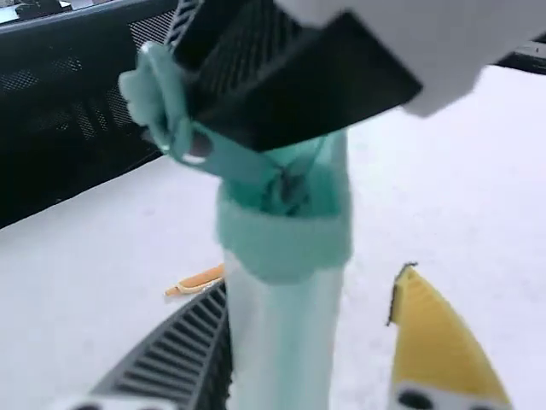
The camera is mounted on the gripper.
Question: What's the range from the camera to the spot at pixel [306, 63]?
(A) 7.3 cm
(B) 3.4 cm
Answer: A

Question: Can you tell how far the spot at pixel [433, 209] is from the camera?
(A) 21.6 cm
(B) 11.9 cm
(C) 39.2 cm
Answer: C

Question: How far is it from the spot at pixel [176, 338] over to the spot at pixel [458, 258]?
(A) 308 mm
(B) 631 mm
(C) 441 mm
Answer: A

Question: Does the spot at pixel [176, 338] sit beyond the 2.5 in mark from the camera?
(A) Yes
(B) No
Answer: A

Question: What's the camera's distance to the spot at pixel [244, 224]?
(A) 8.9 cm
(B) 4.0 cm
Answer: A

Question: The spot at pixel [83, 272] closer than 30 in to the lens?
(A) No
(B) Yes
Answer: B

